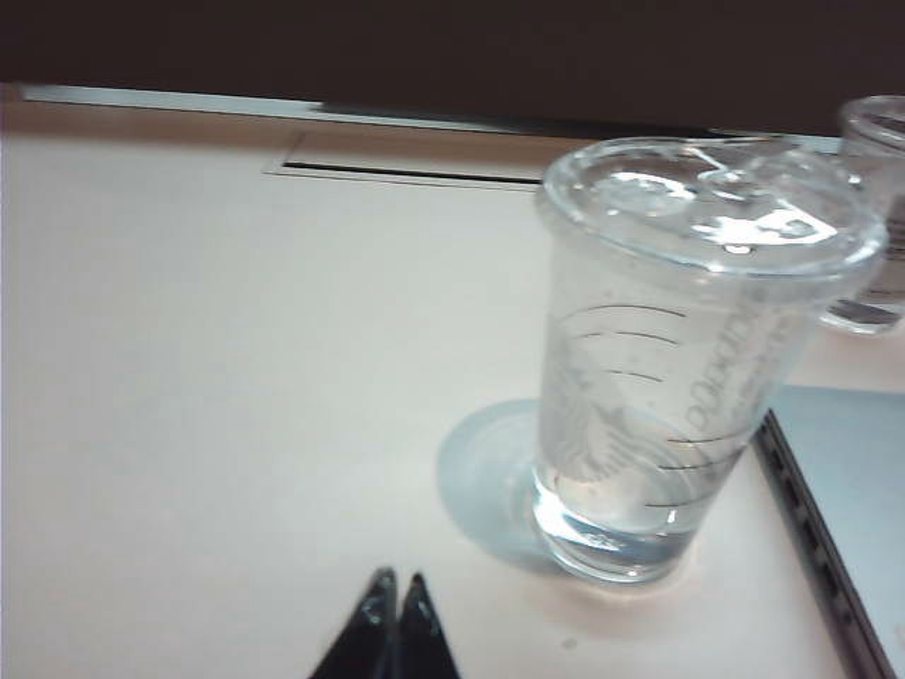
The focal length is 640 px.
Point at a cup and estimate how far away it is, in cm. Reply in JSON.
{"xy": [704, 251], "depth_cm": 16.3}
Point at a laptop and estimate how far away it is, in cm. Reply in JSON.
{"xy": [830, 444], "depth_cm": 29.4}
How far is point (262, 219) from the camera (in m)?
0.487
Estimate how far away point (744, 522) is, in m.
0.278
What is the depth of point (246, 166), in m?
0.571
